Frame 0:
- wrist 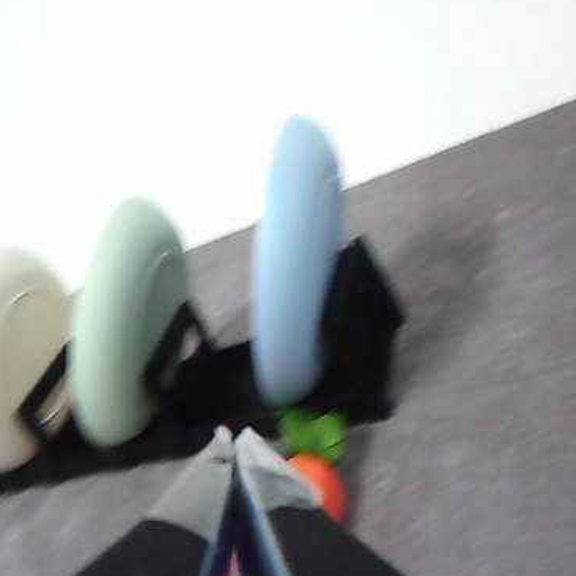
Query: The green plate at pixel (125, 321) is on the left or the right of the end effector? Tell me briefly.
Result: My answer: left.
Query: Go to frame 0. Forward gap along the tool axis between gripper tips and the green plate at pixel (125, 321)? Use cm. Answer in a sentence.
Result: It's 34.5 centimeters.
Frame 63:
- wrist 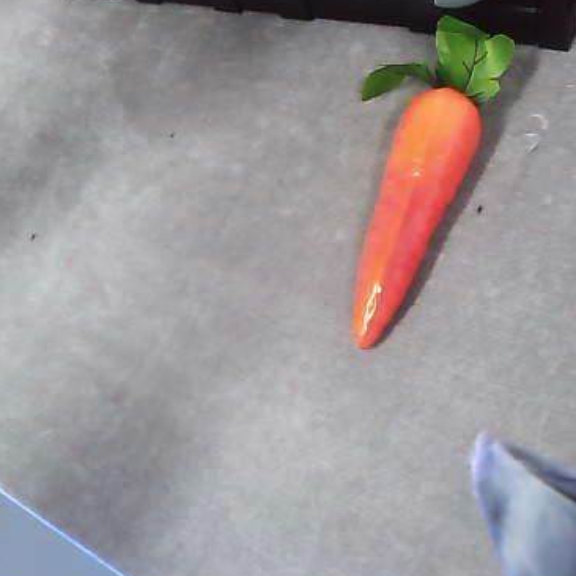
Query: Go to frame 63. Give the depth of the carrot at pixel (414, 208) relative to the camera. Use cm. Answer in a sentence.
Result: The camera is 36.2 centimeters from the carrot at pixel (414, 208).
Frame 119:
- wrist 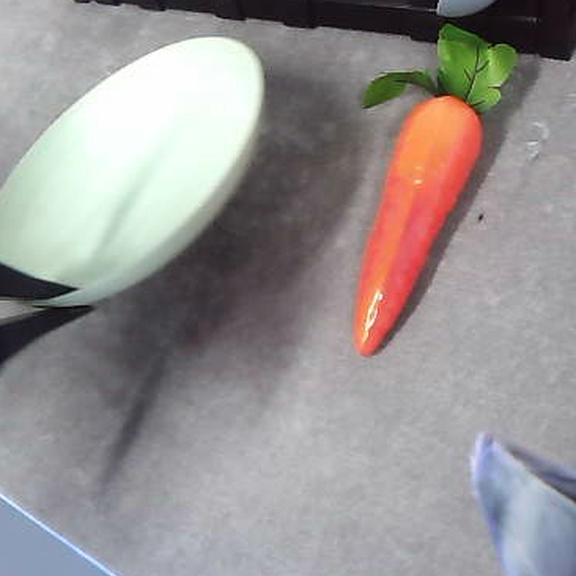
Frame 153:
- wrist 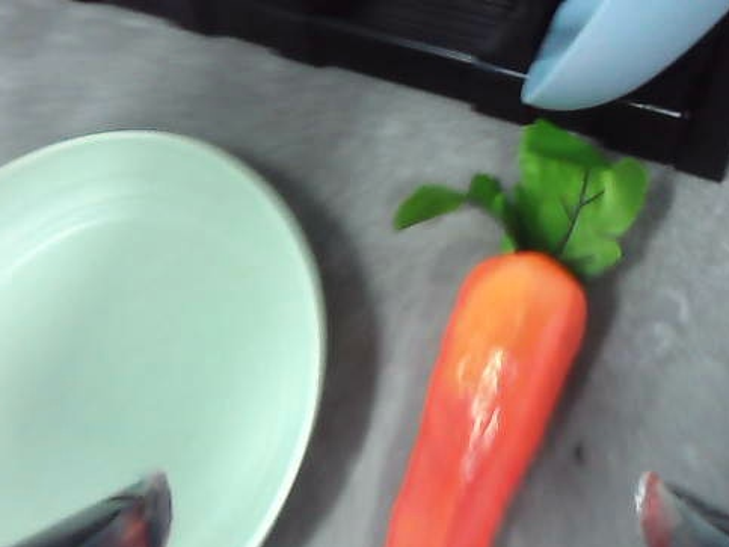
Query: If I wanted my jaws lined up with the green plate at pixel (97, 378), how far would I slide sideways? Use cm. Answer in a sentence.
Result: I'd say 12.1 centimeters to the left.
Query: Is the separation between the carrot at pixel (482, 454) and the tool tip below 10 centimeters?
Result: Yes
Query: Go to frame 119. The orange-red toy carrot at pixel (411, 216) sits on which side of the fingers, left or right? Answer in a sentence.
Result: The answer is right.
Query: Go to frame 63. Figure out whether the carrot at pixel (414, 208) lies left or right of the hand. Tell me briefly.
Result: Easy: right.
